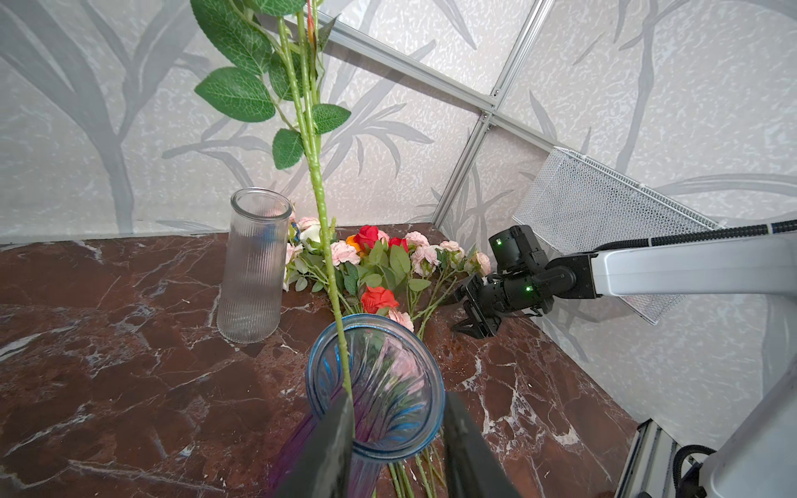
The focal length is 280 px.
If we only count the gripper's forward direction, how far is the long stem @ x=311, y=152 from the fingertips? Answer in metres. approx. 0.127 m
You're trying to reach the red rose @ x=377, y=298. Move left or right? left
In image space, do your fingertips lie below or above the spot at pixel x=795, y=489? above
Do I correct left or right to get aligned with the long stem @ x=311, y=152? left
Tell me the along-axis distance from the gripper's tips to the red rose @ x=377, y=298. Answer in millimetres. approx. 343 mm
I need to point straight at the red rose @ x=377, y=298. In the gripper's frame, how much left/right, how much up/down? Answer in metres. 0.029 m to the left, 0.207 m down
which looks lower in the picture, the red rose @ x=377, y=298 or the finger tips the finger tips
